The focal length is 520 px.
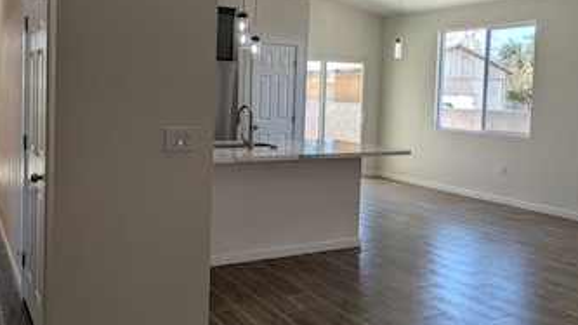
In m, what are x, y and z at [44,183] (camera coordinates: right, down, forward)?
(-1.25, 0.11, 2.51)

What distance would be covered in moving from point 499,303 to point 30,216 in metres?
3.16

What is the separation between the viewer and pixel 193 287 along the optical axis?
2773 millimetres

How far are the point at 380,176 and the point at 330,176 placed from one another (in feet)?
14.3

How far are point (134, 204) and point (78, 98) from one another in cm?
59

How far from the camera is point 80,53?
2.24 meters

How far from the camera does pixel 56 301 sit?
2.38m

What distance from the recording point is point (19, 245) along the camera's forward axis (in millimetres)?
3399

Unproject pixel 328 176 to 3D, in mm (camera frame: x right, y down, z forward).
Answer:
(330, 111, 4725)

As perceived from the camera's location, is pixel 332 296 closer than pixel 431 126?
Yes

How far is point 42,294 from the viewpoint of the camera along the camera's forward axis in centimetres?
259

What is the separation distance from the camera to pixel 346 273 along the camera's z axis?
4.24m

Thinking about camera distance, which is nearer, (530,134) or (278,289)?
(278,289)

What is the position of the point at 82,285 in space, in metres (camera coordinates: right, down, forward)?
(-0.99, 0.59, 2.43)

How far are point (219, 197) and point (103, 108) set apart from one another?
1890 millimetres

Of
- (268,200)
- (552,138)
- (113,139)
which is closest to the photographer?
(113,139)

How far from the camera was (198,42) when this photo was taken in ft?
8.42

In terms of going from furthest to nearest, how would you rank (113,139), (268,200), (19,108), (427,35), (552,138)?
(427,35)
(552,138)
(268,200)
(19,108)
(113,139)

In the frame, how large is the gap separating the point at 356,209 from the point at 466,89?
369 centimetres

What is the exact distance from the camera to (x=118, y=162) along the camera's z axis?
95.8 inches

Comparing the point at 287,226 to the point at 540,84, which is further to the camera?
the point at 540,84

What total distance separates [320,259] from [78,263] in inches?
98.2

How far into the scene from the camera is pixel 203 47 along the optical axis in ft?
8.48
